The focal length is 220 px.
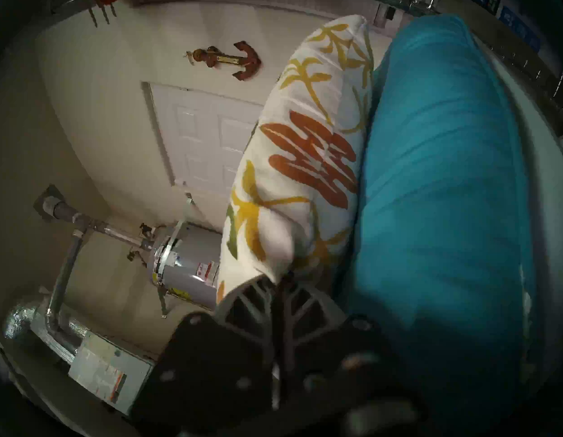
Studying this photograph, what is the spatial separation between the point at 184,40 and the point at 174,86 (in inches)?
10.14

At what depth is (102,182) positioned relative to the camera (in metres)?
1.979

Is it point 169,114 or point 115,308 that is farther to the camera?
point 115,308

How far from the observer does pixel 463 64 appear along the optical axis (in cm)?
10.3

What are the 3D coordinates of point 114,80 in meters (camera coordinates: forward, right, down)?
(1.066, -0.979, -0.805)

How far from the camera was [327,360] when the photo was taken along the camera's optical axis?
62mm

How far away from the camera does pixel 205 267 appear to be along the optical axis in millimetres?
1696

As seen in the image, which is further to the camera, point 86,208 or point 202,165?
point 86,208

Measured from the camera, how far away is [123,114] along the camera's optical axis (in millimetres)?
1259

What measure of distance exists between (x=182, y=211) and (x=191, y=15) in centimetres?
154.9

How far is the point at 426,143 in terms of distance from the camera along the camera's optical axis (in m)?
0.101

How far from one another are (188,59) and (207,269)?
1.393m

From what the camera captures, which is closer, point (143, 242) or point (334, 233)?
point (334, 233)

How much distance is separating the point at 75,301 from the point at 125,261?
648 millimetres

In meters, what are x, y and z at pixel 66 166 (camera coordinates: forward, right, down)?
(1.669, -1.995, -0.486)

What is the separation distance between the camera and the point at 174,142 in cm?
138.1

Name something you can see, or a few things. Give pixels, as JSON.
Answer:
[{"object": "fabric", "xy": [276, 239]}]

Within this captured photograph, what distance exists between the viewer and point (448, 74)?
10.5 centimetres
